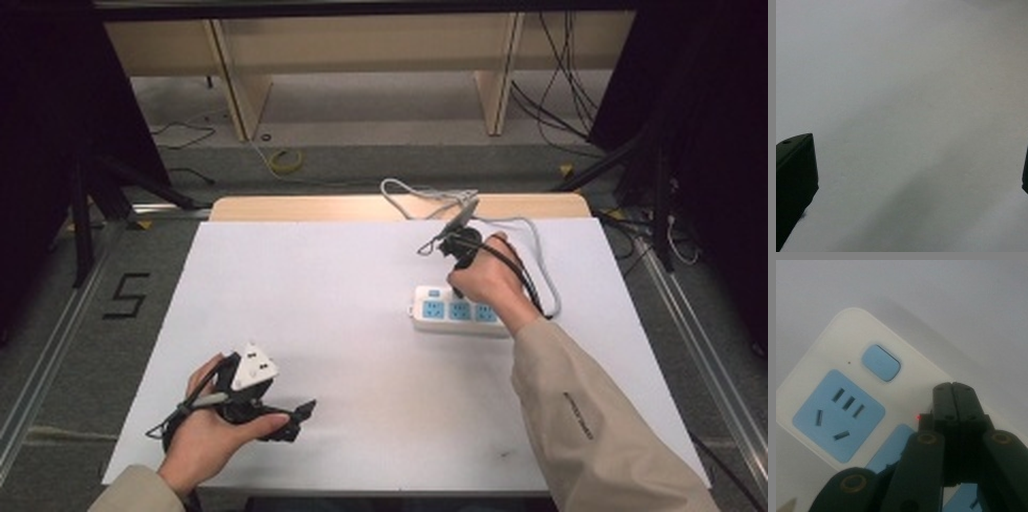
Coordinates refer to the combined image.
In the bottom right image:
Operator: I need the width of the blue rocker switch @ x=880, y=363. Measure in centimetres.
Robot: It measures about 1.1 centimetres.
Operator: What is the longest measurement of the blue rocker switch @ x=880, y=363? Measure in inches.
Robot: Looks like 0.7 inches.
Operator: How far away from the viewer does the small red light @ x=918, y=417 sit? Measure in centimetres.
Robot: The small red light @ x=918, y=417 sits about 10.7 centimetres away.
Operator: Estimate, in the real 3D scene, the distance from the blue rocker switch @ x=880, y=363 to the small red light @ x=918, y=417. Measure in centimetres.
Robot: ~3.0 centimetres
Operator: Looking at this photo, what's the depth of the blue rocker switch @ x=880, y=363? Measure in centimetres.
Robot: Estimated at 10.5 centimetres.
